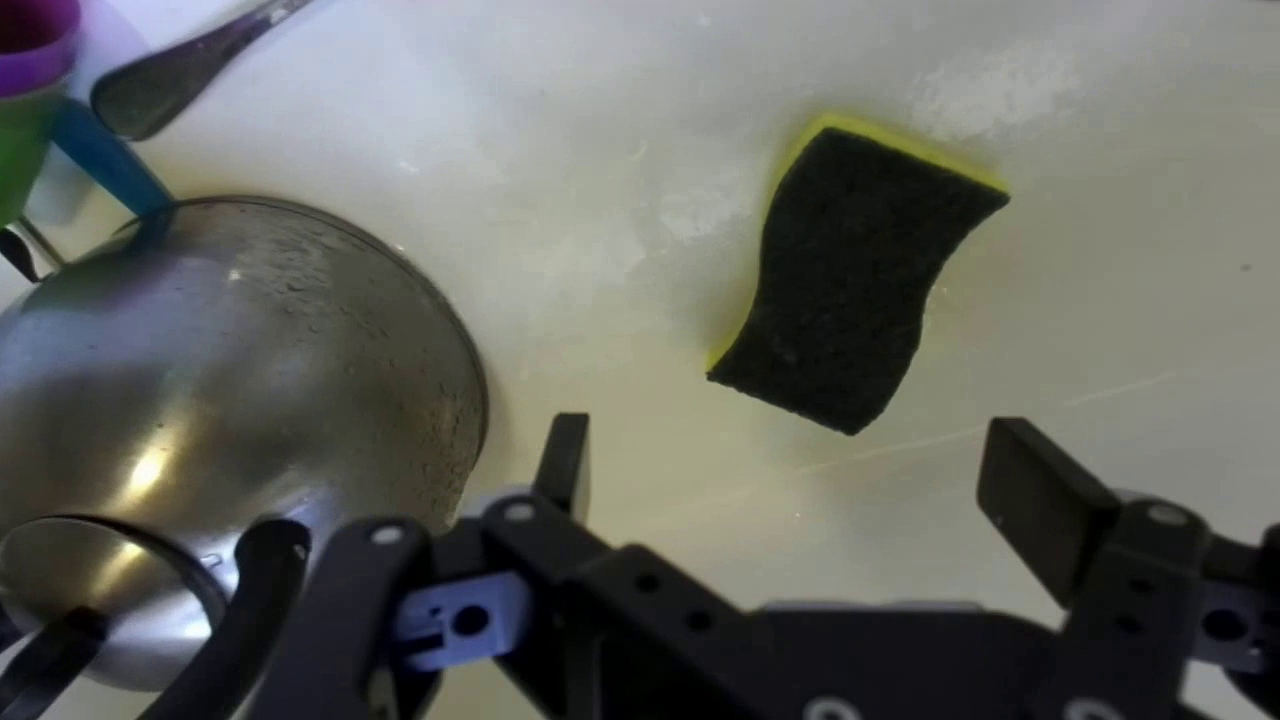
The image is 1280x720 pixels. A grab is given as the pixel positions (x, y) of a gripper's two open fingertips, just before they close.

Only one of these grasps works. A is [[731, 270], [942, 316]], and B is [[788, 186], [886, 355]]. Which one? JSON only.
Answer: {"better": "A", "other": "too_narrow"}

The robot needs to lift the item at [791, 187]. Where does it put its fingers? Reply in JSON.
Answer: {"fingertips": [[729, 250], [945, 316]]}

